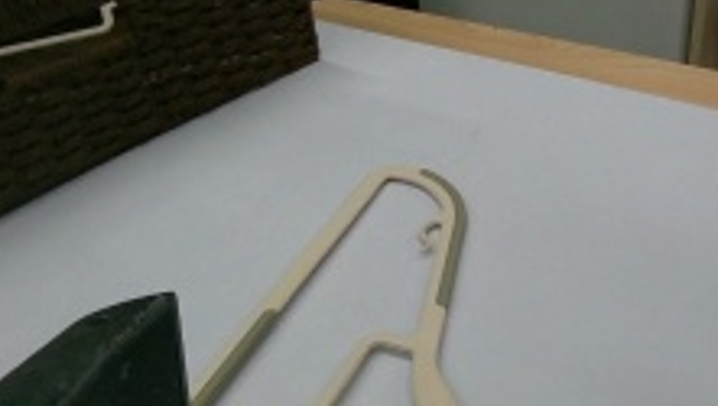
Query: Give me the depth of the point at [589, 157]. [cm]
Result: Approximately 40.4 centimetres.
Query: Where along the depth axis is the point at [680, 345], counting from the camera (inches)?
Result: I'd estimate 10.8 inches.
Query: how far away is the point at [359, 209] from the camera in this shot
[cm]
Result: It's about 39.4 centimetres away.
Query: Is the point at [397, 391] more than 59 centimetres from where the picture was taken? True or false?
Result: false
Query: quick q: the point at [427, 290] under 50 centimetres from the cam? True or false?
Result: true
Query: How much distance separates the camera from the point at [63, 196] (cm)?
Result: It's about 46.8 centimetres away.
